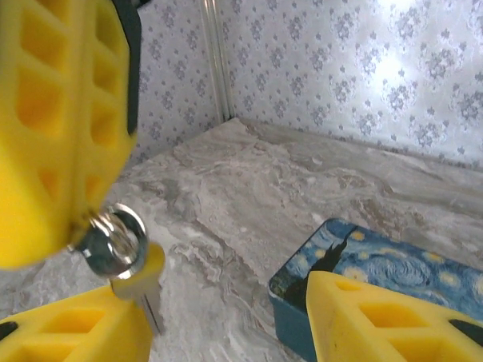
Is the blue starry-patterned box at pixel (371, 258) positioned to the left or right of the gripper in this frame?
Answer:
Right.
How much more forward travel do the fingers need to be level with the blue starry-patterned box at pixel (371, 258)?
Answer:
16.5 cm.
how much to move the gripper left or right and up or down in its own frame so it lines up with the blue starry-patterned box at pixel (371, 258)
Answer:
13.8 cm to the right and 13.2 cm down.
